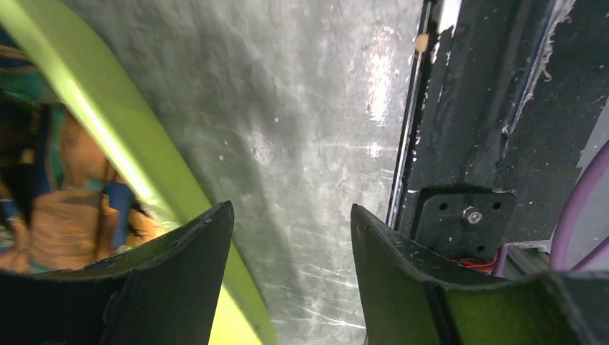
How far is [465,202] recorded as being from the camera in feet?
0.732

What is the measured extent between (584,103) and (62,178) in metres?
0.312

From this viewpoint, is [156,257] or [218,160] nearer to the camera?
[156,257]

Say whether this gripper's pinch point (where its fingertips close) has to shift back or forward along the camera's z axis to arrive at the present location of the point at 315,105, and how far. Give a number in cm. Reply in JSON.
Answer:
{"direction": "forward", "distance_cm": 4.2}

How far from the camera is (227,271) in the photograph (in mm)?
196

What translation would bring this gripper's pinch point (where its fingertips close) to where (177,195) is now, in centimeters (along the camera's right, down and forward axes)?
(-6.2, -0.6, 1.8)

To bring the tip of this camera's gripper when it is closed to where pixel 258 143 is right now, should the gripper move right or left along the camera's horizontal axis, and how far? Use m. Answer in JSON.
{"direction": "left", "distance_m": 0.023}

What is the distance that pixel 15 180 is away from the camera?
0.154 m

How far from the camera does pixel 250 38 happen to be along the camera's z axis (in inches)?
6.74

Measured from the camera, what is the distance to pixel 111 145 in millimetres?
132

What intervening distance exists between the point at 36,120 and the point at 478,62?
24.3cm

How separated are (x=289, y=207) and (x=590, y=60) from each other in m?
0.207

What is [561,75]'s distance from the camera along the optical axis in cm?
18.6

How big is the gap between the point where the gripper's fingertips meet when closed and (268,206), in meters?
0.077

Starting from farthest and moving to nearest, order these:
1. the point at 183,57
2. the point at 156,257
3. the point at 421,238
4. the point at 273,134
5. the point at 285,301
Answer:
the point at 285,301, the point at 421,238, the point at 273,134, the point at 183,57, the point at 156,257

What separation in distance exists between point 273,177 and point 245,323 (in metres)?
0.098

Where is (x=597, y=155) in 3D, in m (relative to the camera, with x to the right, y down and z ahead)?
(0.205, -0.013, 0.215)

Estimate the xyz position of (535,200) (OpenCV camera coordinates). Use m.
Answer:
(0.173, 0.020, 0.229)

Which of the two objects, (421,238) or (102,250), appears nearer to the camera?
(102,250)

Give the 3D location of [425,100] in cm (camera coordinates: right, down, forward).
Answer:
(7.6, -4.6, 19.3)

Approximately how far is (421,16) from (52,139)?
20.6cm

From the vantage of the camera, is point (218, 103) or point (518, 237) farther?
point (518, 237)

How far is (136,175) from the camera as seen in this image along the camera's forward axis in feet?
0.458

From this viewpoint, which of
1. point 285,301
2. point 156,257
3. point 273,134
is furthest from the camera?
point 285,301

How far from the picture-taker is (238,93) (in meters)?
0.185

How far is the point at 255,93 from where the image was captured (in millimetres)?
185

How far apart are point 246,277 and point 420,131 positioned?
0.168 meters
